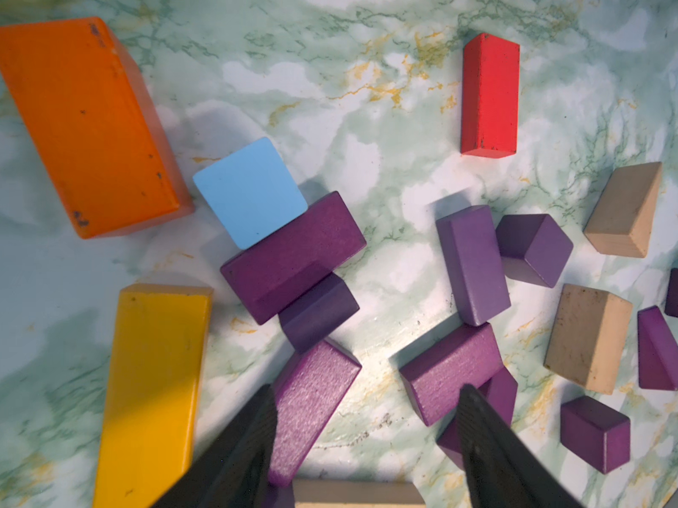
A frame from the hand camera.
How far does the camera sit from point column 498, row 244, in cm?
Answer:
17.0 cm.
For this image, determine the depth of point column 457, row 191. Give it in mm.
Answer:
168 mm.
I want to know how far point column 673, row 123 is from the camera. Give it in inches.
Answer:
8.9 in.
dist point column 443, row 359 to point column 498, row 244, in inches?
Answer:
2.9 in.
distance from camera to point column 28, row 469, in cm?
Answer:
12.3 cm.
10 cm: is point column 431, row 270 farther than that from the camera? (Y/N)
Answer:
Y.
